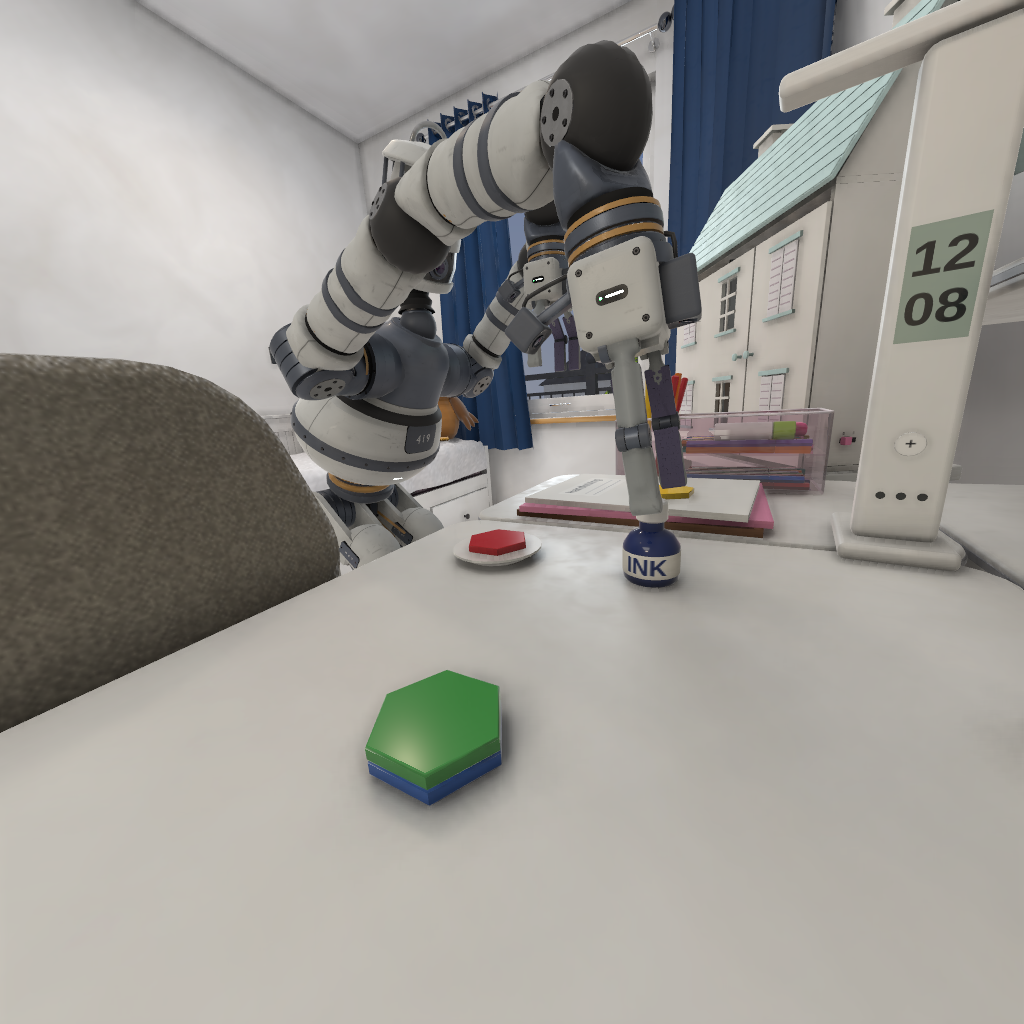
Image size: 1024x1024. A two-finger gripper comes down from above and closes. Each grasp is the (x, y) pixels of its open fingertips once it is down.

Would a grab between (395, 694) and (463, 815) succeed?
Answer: Yes

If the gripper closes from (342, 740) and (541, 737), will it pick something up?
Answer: Yes

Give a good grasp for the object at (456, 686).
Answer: [[341, 760], [528, 712]]

